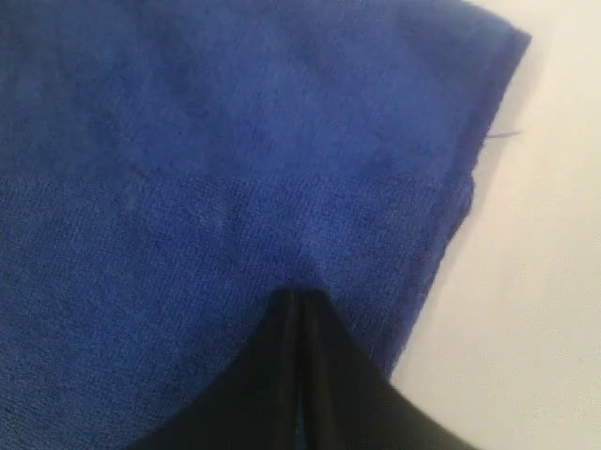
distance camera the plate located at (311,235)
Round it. not visible
